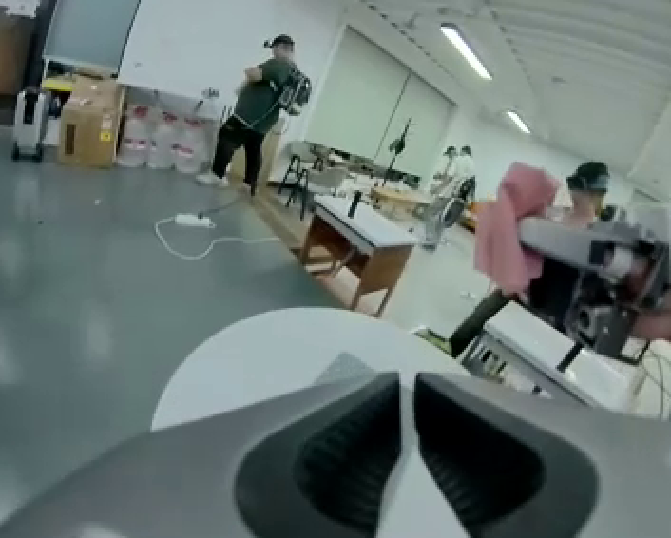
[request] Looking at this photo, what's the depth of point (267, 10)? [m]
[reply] 2.576 m
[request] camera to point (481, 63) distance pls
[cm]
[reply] 257.5 cm
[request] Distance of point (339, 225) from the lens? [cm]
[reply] 174.1 cm
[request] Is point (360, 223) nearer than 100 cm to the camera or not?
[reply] No
